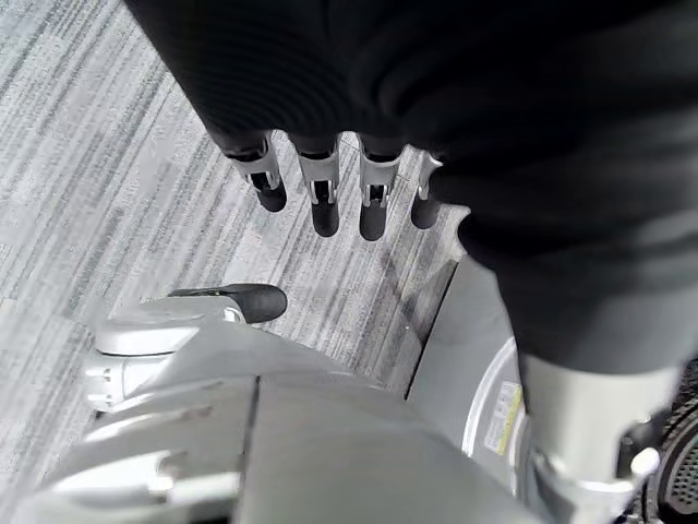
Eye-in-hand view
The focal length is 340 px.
Operator: What's farther from the viewpoint: the spot at pixel column 74, row 71 or the spot at pixel column 400, row 465?
Robot: spot at pixel column 74, row 71
Operator: What's farther from the viewpoint: the spot at pixel column 218, row 79 or the spot at pixel column 131, row 138?
Robot: spot at pixel column 131, row 138
Operator: What's farther from the viewpoint: the spot at pixel column 15, row 489 or the spot at pixel column 59, row 481?
Robot: spot at pixel column 15, row 489
Operator: Depth reading at the spot at pixel column 276, row 493, in cm? Digits only.
Robot: 6.6
